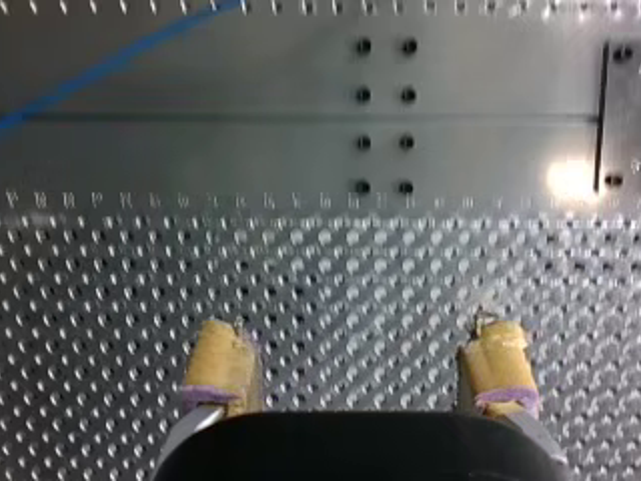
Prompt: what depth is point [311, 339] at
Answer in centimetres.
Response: Its depth is about 43.2 cm.

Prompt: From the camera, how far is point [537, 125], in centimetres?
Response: About 40.1 cm.

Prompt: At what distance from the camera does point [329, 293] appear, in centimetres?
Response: Roughly 42.7 cm from the viewpoint.

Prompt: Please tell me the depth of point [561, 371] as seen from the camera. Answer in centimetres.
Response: 42.4 cm or so.

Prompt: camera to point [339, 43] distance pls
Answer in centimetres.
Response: Roughly 39.9 cm.

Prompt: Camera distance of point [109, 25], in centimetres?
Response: Around 40.3 cm.

